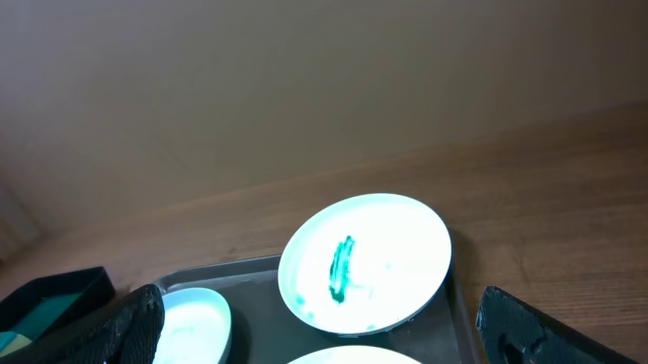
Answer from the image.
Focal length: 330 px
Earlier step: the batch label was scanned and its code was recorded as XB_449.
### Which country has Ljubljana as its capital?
Slovenia

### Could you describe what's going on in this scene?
A dark tray sits on a brown wooden surface, holding several rounded white dishes, one with a teal streak. A dark box with teal inside is at the left edge, and black gripper fingers show in the lower corners. A plain, dimly lit wall fills the background.

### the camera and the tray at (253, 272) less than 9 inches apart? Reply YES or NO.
NO.

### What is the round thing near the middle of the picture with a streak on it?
A white dish with a teal streak

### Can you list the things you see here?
White dishes, dark tray, dark box, wooden surface, wall, gripper fingers

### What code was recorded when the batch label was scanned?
The recorded code was XB_449.

